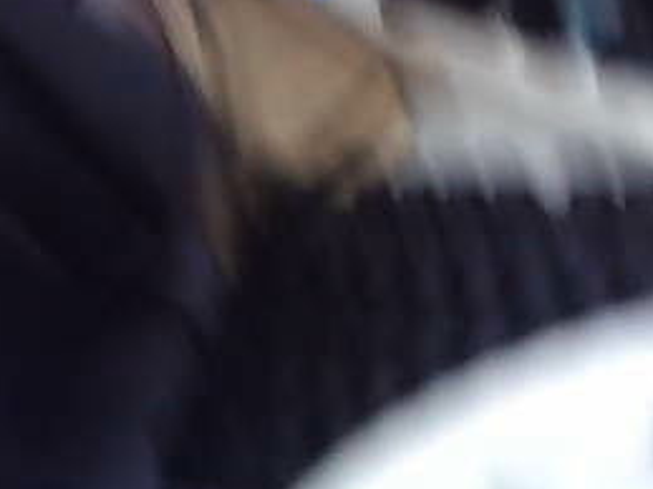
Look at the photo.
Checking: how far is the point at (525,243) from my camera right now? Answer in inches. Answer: about 15.3 in
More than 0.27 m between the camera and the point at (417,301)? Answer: yes
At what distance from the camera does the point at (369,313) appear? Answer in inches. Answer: about 15.2 in
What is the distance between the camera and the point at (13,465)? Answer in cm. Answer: about 34.0 cm
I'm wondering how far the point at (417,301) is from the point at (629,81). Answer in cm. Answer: about 12.2 cm
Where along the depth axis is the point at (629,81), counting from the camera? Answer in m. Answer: about 0.426 m
